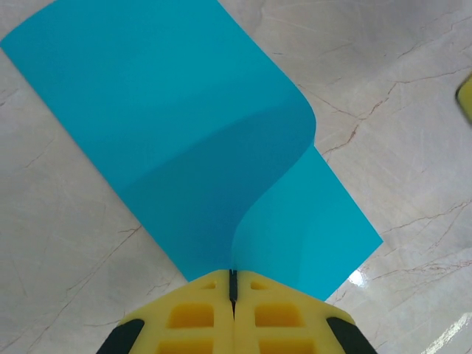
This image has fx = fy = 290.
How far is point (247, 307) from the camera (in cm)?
6.7
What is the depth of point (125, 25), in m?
0.140
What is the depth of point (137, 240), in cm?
13.3
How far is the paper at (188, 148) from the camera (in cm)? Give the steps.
Actual size ≈ 10.5 cm
Edges: (123, 201), (283, 73)
Size in pixels = √((283 − 123)² + (201 − 73)²) = 205 px
Distance from the camera = focal length × actual size ÷ size in pixels = 290 × 10.5 ÷ 205 = 14.9 cm
